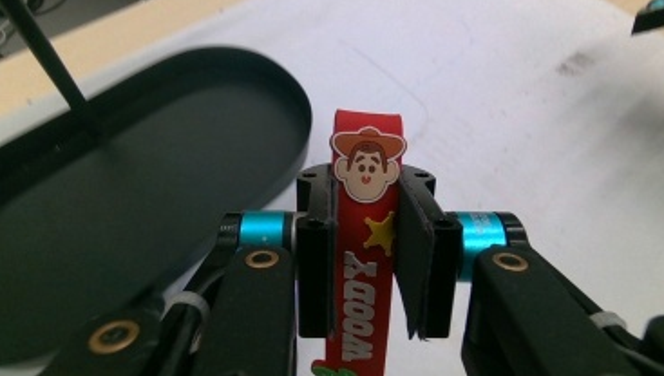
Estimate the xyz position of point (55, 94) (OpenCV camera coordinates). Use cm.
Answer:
(-24.4, -8.2, 33.5)

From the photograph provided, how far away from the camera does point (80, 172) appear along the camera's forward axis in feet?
0.97

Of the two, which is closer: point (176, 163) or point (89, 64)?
point (176, 163)

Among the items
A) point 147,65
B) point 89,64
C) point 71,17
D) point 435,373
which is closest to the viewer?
point 435,373

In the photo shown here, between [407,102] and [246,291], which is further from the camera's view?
[407,102]

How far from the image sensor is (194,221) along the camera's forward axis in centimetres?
29.0

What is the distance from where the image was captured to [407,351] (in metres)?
0.27

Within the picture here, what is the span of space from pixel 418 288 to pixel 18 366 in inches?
10.38

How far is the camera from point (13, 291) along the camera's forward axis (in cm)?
25.0

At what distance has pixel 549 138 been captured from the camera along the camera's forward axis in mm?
385

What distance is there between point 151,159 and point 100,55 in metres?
0.15

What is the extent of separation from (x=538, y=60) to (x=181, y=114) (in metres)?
0.39

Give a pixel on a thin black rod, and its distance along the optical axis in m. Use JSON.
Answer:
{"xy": [37, 44], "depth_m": 0.221}

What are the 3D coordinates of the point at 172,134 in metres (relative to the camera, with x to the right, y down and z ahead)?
(-0.134, -0.045, 0.324)

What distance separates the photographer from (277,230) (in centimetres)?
8.0

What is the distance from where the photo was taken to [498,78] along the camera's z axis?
0.42 meters

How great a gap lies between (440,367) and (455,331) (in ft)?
0.09

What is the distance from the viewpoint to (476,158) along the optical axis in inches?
14.18
